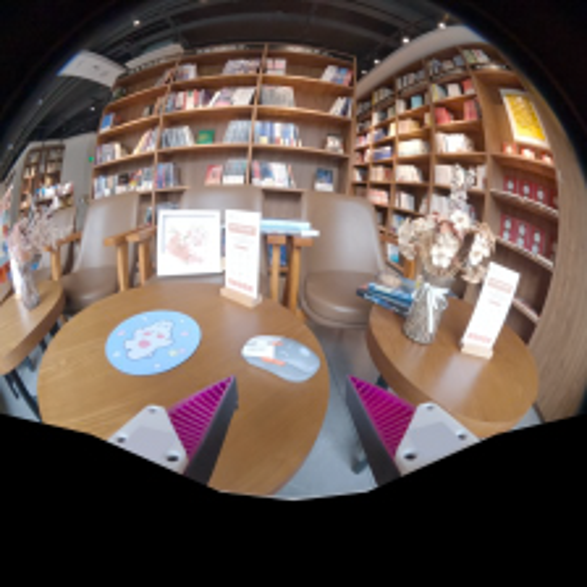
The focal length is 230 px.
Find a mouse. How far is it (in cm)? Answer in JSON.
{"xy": [289, 360], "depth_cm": 33.3}
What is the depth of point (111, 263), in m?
0.96
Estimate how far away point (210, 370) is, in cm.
32.9
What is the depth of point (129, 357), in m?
0.31
